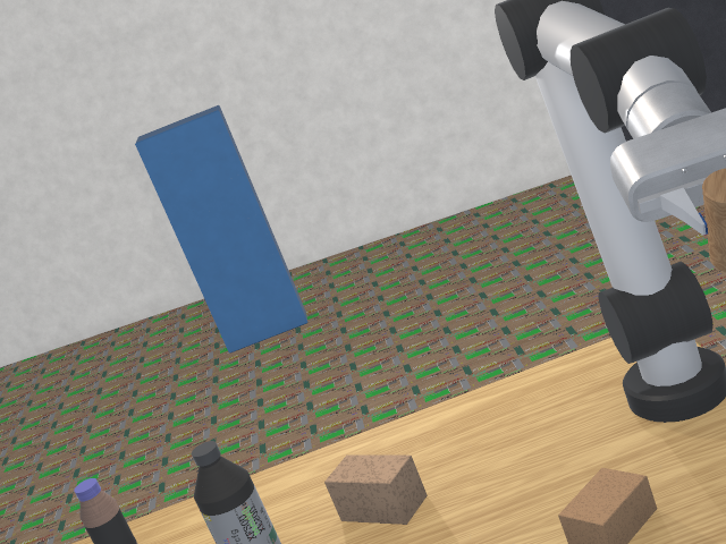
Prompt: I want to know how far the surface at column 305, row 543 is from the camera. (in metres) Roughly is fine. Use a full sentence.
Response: The range from the camera to the surface at column 305, row 543 is 1.25 m.

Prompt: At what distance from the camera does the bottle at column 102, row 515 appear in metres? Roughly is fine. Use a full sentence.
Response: The camera is separated from the bottle at column 102, row 515 by 1.32 m.

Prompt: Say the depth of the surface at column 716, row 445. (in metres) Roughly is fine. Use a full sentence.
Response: The range from the camera to the surface at column 716, row 445 is 1.15 m.

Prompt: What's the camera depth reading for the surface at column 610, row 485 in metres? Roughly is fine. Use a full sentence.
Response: The camera is separated from the surface at column 610, row 485 by 1.08 m.

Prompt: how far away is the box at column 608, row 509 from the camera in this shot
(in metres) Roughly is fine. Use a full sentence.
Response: The distance from the camera to the box at column 608, row 509 is 1.05 m.

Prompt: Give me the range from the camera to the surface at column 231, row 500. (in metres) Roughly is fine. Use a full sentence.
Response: Along the camera's viewing axis, the surface at column 231, row 500 is 1.18 m out.

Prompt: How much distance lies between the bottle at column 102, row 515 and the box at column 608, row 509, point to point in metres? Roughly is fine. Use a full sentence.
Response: The direct distance between the bottle at column 102, row 515 and the box at column 608, row 509 works out to 0.62 m.

